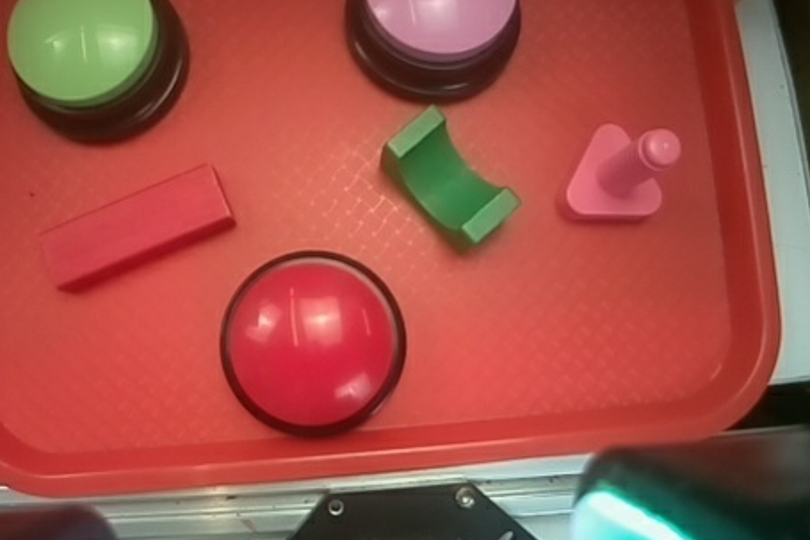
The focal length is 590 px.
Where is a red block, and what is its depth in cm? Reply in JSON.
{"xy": [137, 223], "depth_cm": 27.4}
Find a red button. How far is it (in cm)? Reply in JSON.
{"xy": [314, 339], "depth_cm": 25.0}
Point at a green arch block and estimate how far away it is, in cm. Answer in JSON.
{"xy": [449, 175], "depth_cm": 28.1}
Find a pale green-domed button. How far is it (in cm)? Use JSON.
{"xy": [89, 40], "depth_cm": 25.9}
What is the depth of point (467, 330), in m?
0.29
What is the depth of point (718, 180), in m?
0.29
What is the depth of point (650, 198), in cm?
28.5
